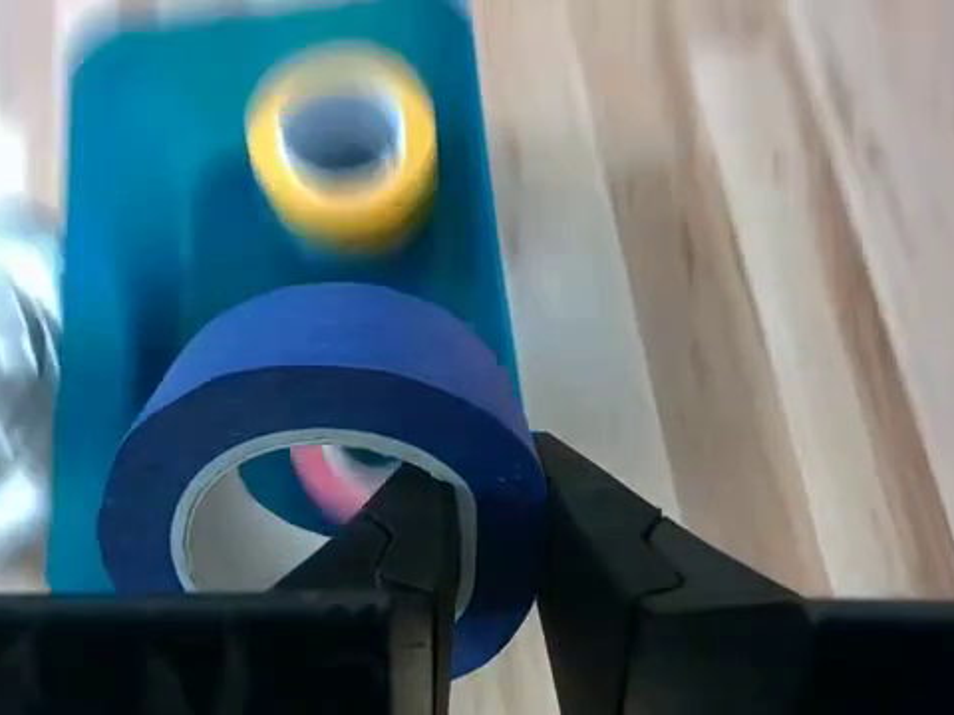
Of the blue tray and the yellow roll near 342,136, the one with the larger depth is the blue tray.
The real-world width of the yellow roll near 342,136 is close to 2 in.
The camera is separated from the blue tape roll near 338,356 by 3 in.
